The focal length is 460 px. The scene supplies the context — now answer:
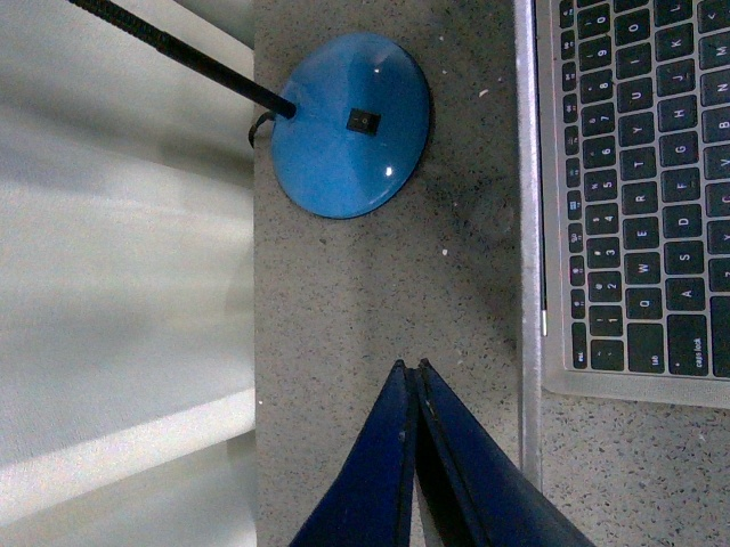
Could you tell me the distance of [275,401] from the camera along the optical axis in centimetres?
38.2

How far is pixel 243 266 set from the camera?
421 mm

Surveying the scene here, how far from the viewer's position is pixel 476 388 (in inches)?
11.51

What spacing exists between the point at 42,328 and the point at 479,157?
0.312m

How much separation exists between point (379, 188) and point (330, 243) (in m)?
0.063

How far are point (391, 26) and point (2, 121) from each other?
25.9 cm

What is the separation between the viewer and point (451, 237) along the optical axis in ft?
0.998

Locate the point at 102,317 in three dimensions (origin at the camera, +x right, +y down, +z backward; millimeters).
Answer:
(-197, 28, -339)

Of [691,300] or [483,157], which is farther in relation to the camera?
[483,157]

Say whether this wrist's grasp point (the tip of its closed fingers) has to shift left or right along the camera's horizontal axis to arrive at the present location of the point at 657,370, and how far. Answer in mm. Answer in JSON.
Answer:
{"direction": "right", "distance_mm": 144}

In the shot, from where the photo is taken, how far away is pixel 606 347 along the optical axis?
0.249m

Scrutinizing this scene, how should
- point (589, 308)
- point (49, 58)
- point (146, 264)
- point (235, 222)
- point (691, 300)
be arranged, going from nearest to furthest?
point (691, 300)
point (589, 308)
point (49, 58)
point (146, 264)
point (235, 222)

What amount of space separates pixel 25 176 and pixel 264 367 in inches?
8.59

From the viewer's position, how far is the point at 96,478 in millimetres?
275

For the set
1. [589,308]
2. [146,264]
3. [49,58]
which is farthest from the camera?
[146,264]

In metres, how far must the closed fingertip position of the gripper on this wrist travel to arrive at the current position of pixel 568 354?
0.191

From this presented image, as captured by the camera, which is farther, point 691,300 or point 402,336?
point 402,336

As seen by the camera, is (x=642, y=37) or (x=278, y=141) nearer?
(x=642, y=37)

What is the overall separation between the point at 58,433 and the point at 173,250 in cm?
15.2

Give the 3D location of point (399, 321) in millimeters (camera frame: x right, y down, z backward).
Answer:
(24, 30, -322)

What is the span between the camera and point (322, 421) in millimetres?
356

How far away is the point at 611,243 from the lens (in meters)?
0.249

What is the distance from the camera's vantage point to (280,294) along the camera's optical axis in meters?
0.382

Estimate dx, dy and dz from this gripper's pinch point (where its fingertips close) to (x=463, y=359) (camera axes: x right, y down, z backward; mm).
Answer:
(55, 31, -196)

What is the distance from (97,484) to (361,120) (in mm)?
285

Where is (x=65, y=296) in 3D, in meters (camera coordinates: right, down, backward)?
(-0.208, 0.012, -0.313)

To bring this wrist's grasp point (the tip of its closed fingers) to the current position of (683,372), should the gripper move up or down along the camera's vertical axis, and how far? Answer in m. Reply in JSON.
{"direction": "down", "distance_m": 0.026}
